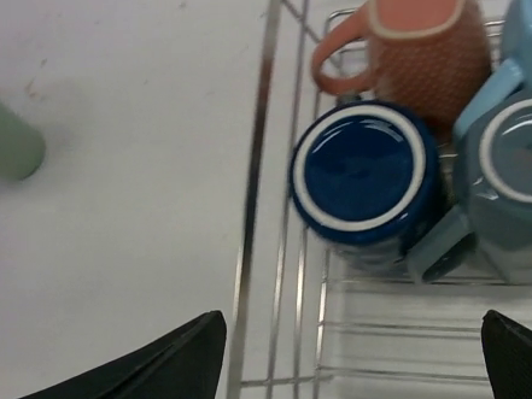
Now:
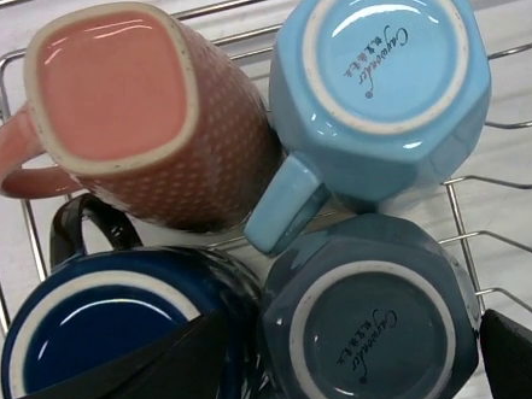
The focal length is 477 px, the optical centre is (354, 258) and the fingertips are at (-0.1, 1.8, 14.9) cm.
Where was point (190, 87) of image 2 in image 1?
out of view
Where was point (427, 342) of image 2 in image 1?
out of view
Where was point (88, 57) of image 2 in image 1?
out of view
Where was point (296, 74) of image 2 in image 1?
out of view
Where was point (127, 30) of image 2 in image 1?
out of view
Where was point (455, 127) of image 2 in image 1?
out of view
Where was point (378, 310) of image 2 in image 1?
out of view
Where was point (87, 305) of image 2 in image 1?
[353, 126]
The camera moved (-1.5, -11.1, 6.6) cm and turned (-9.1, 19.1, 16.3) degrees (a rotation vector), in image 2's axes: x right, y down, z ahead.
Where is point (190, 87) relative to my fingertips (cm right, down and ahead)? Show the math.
Same point in image 1: out of view, so can't triangulate
Depth ≈ 14.1 cm
Right of the camera = (x - centre x) · depth / focal length = (190 - 354) · 14.1 / 477 = -4.8 cm
Down from the camera = (y - centre y) · depth / focal length = (87 - 258) · 14.1 / 477 = -5.1 cm
From the fingertips = (right, down, depth) - fingertips = (-4.8, -5.1, 14.1) - (-0.1, 1.8, 14.9) = (-4.7, -6.9, -0.8) cm
Between the fingers? no
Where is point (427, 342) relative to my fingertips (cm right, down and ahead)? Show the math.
Same point in image 1: out of view, so can't triangulate
Depth ≈ 13.5 cm
Right of the camera = (x - centre x) · depth / focal length = (427 - 354) · 13.5 / 477 = 2.1 cm
Down from the camera = (y - centre y) · depth / focal length = (342 - 258) · 13.5 / 477 = 2.4 cm
From the fingertips = (right, down, depth) - fingertips = (2.1, 2.4, 13.5) - (-0.1, 1.8, 14.9) = (2.2, 0.6, -1.4) cm
Between the fingers? maybe
